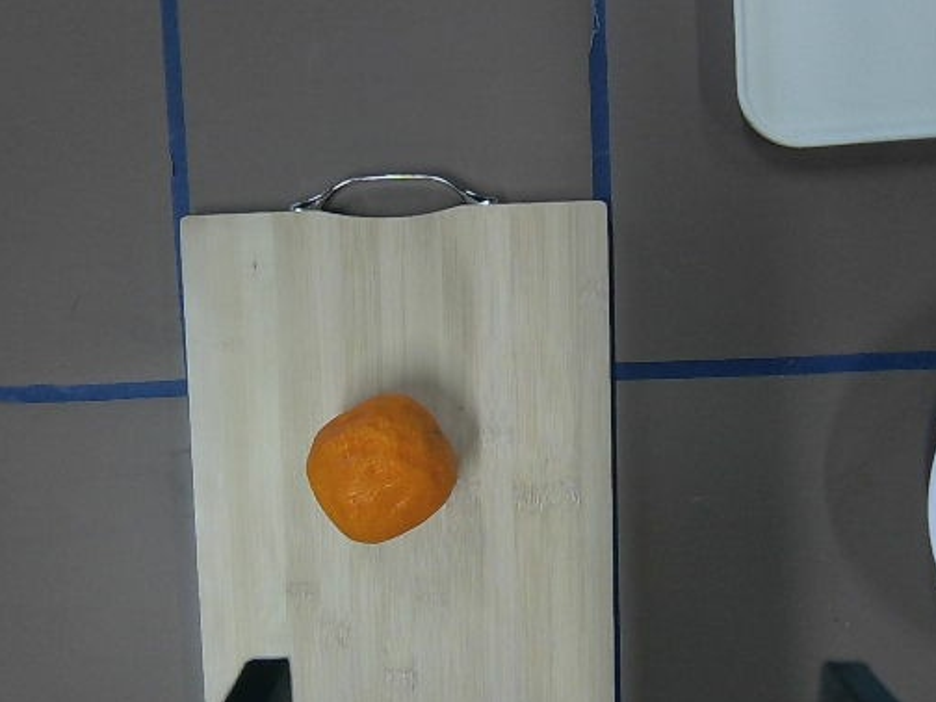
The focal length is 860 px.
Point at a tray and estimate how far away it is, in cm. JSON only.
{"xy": [899, 51], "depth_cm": 45.7}
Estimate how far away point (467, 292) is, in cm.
48.2
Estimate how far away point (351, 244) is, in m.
0.49
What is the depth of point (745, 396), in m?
0.48
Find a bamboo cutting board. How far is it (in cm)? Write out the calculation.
Location: (437, 682)
Opposite edges: (195, 506), (611, 492)
Size in pixels = √((611 - 195)² + (506 - 492)²) = 416 px
True size ≈ 24.2 cm
Depth = focal length · true size / size in pixels = 860 · 24.2 / 416 = 50.0 cm
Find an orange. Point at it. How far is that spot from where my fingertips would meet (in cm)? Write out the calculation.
Where the fingertips would meet: pixel (543, 696), depth ≈ 16.0 cm
Orange: pixel (379, 468), depth ≈ 42.4 cm
Ahead = object depth - fingertip depth = 42.4 - 16.0 = 26.4 cm
Right of the fingertips ≈ -6.0 cm
Down from the fingertips ≈ -1.8 cm
Distance = √(ahead² + right² + down²) = √(26.4² + (-6.0)² + (-1.8)²) = 27.1 cm
